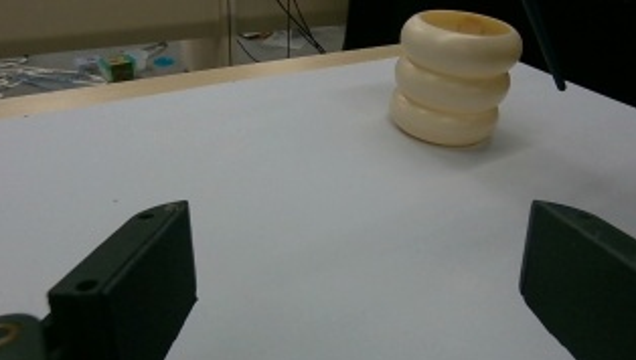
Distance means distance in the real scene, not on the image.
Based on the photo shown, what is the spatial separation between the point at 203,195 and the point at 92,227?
0.244ft

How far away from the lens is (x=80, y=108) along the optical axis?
0.411 meters

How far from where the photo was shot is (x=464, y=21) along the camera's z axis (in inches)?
16.39

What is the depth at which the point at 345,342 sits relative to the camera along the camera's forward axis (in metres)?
0.223

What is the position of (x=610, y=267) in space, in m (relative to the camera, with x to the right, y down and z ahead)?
(0.051, 0.015, 0.075)

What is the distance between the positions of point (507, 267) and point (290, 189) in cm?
16.0

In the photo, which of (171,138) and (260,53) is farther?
(260,53)

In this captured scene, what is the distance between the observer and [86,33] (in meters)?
1.601

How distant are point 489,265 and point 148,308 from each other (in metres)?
0.249

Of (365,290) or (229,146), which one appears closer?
(365,290)

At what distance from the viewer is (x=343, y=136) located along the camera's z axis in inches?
16.02

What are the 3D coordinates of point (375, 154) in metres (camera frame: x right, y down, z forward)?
(0.050, -0.022, 0.384)

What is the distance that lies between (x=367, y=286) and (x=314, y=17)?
76.06 inches

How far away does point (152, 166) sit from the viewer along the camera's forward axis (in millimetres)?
342

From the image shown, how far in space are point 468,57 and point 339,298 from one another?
0.219m

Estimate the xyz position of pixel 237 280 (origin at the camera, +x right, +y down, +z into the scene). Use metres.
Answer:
(-0.046, 0.058, 0.253)

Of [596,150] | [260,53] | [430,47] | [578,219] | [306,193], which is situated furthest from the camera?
[260,53]

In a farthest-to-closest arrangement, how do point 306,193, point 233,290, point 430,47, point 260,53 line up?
1. point 260,53
2. point 430,47
3. point 306,193
4. point 233,290

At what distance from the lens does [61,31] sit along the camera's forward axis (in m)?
1.555

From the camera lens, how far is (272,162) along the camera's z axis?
36.0cm

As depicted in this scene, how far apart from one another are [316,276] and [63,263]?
0.479 ft

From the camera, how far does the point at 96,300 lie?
0.064 m

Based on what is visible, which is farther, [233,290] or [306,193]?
[306,193]
